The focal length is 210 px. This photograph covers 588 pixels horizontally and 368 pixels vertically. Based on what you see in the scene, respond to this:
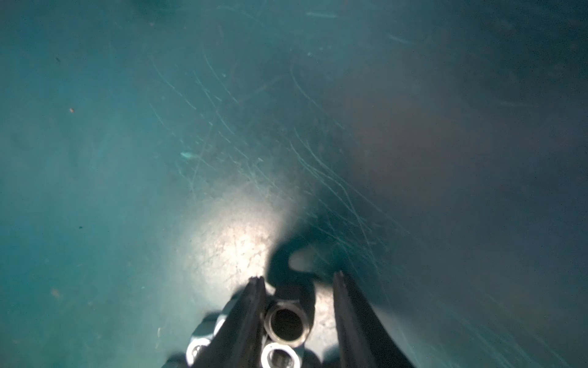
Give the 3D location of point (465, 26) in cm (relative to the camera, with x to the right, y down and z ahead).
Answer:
(6.4, -5.3, 7.6)

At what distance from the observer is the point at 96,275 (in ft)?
0.394

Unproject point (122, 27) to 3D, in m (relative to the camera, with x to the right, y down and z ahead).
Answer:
(-0.083, -0.069, 0.100)

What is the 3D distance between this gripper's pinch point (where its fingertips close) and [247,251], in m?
0.029

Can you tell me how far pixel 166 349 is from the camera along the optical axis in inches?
4.62

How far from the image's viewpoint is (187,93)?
9.8cm

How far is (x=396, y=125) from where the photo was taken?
0.084 metres

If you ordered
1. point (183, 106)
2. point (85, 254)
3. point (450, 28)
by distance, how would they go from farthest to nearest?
point (85, 254) > point (183, 106) > point (450, 28)

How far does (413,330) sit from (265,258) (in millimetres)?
73

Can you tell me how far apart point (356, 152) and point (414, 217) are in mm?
35

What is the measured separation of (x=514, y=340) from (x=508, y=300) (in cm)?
1.7

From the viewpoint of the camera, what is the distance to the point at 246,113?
94 mm

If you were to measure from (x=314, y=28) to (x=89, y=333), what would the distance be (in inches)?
7.98

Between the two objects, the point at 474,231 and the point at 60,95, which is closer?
the point at 474,231

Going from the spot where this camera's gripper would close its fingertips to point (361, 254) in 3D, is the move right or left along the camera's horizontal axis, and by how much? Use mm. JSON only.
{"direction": "right", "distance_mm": 30}

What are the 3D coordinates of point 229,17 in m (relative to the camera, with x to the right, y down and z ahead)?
(-0.028, -0.067, 0.091)

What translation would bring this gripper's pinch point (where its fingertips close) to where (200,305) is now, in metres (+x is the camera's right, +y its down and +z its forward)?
(-0.050, 0.012, 0.015)

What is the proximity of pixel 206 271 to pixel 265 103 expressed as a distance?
84 mm

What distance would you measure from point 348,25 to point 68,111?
0.148 m

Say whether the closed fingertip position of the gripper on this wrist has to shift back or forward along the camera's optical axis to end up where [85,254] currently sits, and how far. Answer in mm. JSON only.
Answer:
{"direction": "forward", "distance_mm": 25}

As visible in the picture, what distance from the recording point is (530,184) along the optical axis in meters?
0.078

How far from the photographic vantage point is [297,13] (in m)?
0.086

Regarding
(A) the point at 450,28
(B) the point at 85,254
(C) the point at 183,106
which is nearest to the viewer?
(A) the point at 450,28

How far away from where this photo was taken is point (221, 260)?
4.12 inches

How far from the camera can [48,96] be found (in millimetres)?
112

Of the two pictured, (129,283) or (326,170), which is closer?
(326,170)
